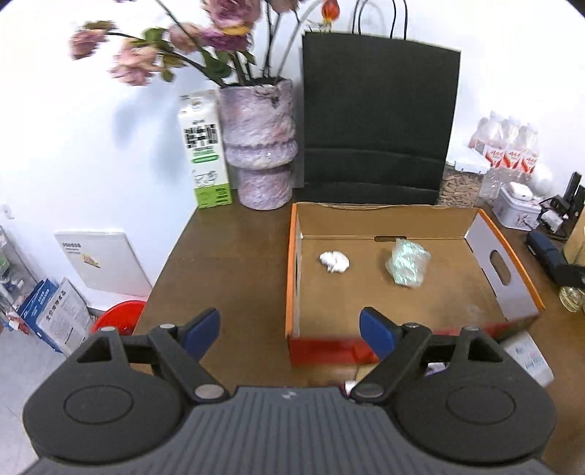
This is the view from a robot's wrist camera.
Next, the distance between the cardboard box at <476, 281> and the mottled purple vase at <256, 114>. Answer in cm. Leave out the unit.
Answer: 44.0
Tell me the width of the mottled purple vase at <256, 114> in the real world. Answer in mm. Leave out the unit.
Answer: 128
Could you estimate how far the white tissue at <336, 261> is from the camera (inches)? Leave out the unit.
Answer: 15.1
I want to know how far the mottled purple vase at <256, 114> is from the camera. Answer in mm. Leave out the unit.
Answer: 395
